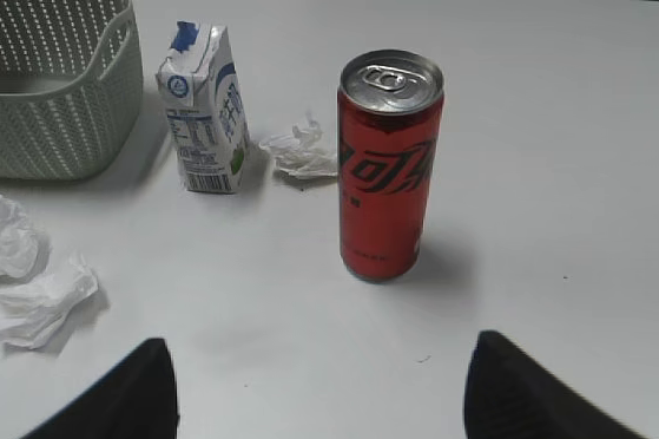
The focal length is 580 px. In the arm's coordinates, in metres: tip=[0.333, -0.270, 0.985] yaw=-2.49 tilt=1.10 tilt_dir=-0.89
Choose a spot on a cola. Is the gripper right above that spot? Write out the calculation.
Cola: pixel (390, 164)
Where the gripper would land: below the picture
Offset right in the picture: about 0.033 m
Offset up in the picture: about 0.179 m
Picture right, in the arm's axes = (cos(yaw), sin(yaw)) = (cos(-2.49), sin(-2.49)) = (-0.795, -0.606)
Picture up, in the arm's axes = (-sin(yaw), cos(yaw)) = (0.606, -0.795)
Move = offset right * picture right + offset up * picture up = 0.033 * (-0.795, -0.606) + 0.179 * (0.606, -0.795) = (0.082, -0.162) m
Goal = tip + move = (0.333, -0.270) + (0.082, -0.162) = (0.415, -0.432) m
Length of the move = sqrt(0.082^2 + (-0.162)^2) = 0.182 m
Lined up (within 0.02 m)? 0.182 >= 0.02, so no
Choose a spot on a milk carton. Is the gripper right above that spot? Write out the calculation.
Milk carton: pixel (204, 111)
Where the gripper would land: below the picture
Offset right in the picture: about -0.085 m
Offset up in the picture: about 0.268 m
Picture right, in the arm's axes = (cos(yaw), sin(yaw)) = (cos(-2.49), sin(-2.49)) = (-0.795, -0.606)
Picture up, in the arm's axes = (-sin(yaw), cos(yaw)) = (0.606, -0.795)
Move = offset right * picture right + offset up * picture up = -0.085 * (-0.795, -0.606) + 0.268 * (0.606, -0.795) = (0.230, -0.162) m
Goal = tip + move = (0.333, -0.270) + (0.230, -0.162) = (0.563, -0.432) m
Length of the move = sqrt(0.230^2 + (-0.162)^2) = 0.281 m
Lined up (within 0.02 m)? 0.281 >= 0.02, so no
